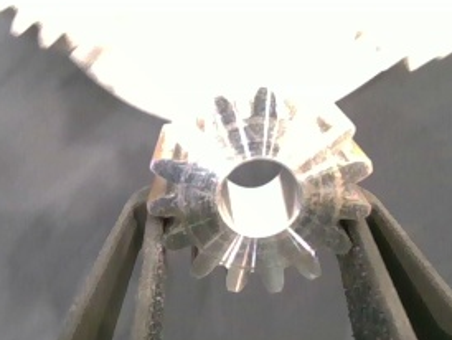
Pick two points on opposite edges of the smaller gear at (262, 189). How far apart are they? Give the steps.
Real size ≈ 4.1 cm
Opposite edges: (152, 189), (362, 189)
Size in the image = 362 − 152 = 210 px
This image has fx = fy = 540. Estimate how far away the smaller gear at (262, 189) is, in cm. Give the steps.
Depth = focal length × real size ÷ size in the image = 540 × 4.1 ÷ 210 = 10.5 cm
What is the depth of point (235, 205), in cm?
10.8
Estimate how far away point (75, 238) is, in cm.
19.4
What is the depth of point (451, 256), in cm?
19.5
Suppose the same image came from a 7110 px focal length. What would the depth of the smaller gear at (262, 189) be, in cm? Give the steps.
Depth = focal length × real size ÷ size in the image = 7110 × 4.1 ÷ 210 = 138.8 cm
